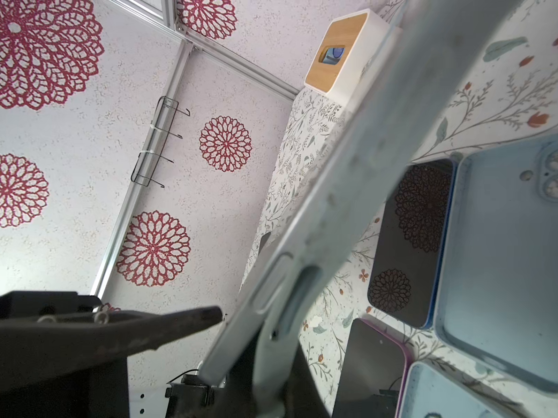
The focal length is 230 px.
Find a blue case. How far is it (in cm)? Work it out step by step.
Location: (515, 276)
Opposite edges: (507, 375), (524, 140)
Apparent size = sqrt((524 - 507)^2 + (375 - 140)^2) = 236 px
Real size ≈ 15.4 cm
Depth = focal length * real size / apparent size = 230 * 15.4 / 236 = 15.0 cm
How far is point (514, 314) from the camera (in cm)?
15.4
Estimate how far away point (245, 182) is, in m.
0.794
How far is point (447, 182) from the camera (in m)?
0.215
